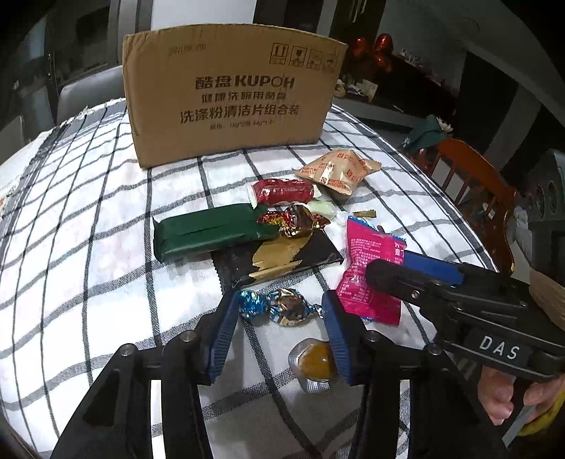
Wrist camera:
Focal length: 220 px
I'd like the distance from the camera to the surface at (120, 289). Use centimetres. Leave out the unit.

12.0

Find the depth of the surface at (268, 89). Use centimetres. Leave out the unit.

18.3

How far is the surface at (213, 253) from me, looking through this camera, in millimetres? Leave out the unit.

150

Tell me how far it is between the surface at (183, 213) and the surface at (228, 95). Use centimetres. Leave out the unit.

12.2

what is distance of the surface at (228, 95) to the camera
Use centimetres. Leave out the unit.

17.2

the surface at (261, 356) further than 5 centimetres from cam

yes

